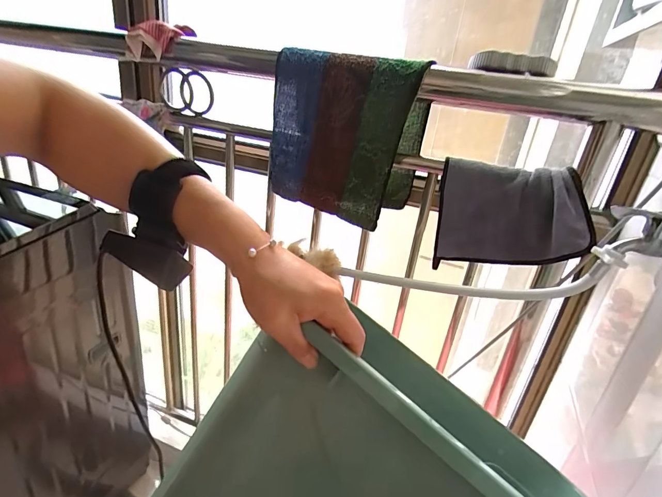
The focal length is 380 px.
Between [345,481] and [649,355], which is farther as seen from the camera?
[649,355]

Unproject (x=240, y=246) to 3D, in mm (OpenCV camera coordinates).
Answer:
(-69, -2, 293)

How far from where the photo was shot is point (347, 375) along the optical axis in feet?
0.951

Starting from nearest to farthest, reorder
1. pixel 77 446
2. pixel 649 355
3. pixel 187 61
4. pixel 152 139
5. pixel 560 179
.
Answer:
pixel 152 139 → pixel 560 179 → pixel 649 355 → pixel 187 61 → pixel 77 446

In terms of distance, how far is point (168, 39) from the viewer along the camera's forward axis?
31.25 inches

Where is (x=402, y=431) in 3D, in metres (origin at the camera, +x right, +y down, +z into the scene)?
(0.053, 0.135, 0.283)

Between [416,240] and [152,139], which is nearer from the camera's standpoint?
[152,139]

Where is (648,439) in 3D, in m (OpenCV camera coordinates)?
(0.560, 0.337, 0.675)

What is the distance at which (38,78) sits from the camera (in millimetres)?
282

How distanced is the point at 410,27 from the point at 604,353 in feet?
2.956

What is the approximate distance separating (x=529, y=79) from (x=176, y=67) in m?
0.706

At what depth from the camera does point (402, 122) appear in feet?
2.303

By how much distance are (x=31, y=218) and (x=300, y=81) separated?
122.1 centimetres

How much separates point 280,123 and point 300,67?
121 mm

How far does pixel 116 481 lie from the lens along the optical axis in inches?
50.34

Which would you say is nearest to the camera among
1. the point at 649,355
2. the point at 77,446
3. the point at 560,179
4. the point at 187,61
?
the point at 560,179

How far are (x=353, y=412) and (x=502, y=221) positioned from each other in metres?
0.494

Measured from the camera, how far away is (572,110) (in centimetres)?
62.6

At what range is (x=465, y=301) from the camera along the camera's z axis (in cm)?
77.9

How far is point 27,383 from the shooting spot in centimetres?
132.2

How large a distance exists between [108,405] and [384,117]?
1.412 m

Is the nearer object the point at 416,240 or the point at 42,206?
the point at 416,240

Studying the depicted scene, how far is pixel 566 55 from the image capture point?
2.207 meters
